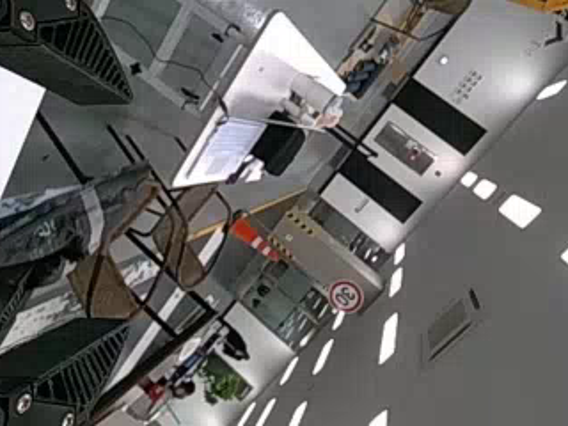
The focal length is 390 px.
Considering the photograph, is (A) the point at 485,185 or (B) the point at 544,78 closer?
(A) the point at 485,185

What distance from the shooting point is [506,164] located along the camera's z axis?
702.5 cm

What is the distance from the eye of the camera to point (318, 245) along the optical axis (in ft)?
27.399

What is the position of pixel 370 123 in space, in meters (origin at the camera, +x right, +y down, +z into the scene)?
(2.198, -2.302, 9.907)

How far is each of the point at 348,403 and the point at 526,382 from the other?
2.898 m

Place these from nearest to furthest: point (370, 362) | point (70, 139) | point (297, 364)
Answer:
1. point (70, 139)
2. point (370, 362)
3. point (297, 364)

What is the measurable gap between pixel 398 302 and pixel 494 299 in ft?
9.223

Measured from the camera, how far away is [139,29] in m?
1.599

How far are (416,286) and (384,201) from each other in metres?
4.295

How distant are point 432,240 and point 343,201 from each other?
3.377 m

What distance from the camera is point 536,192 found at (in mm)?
4793

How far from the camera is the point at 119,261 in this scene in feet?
10.463

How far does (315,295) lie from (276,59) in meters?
9.999

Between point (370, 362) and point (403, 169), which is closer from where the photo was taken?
point (370, 362)

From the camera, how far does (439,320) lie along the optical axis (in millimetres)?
4412

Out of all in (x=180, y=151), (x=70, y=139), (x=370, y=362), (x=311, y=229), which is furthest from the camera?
(x=311, y=229)

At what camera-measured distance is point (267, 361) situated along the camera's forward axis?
32.360 ft

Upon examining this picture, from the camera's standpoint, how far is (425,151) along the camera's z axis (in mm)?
9776

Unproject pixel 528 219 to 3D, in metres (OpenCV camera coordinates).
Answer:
(2.763, 0.071, 4.411)

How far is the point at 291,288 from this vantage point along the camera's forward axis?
1097.1 centimetres

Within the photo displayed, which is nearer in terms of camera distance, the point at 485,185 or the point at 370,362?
the point at 370,362

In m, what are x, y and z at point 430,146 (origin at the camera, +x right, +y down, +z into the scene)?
(3.662, -1.672, 9.717)

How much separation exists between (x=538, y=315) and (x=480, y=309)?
887 millimetres
